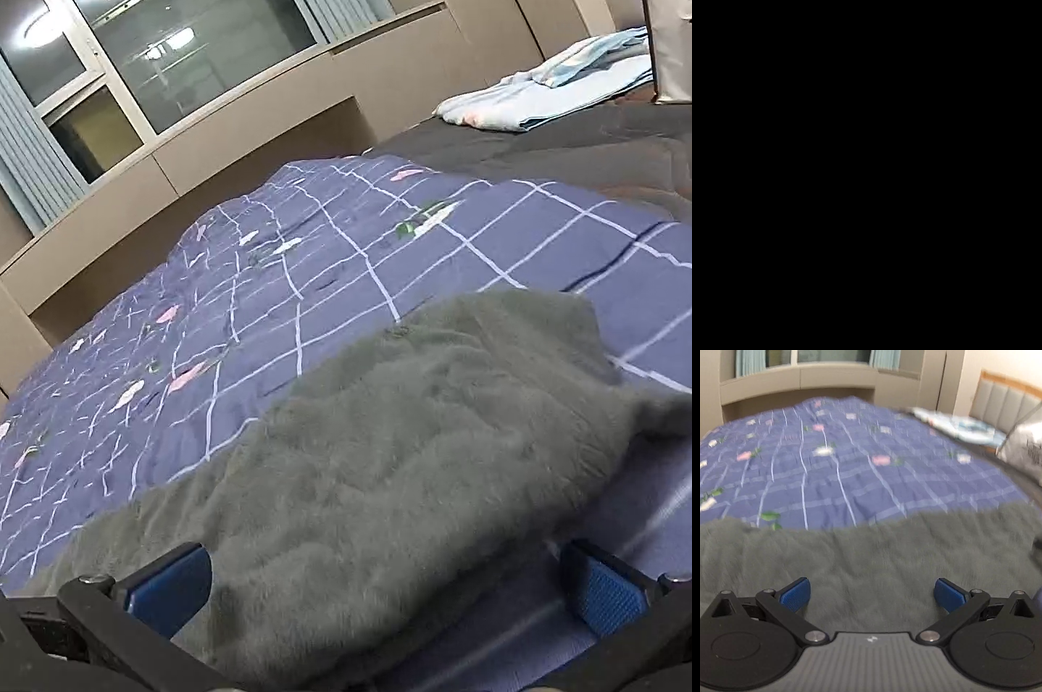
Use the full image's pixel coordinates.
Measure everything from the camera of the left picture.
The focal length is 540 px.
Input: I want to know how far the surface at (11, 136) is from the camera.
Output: 71.2 inches
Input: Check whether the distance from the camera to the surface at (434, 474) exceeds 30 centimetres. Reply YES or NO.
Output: NO
